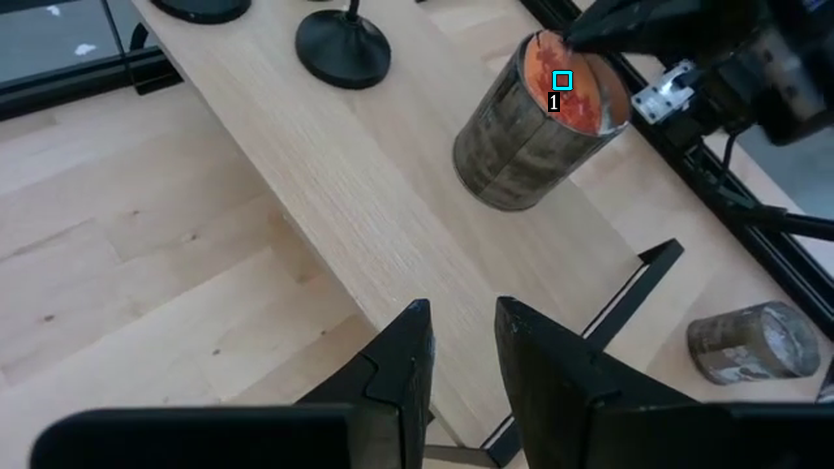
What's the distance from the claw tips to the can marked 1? 6.9 in
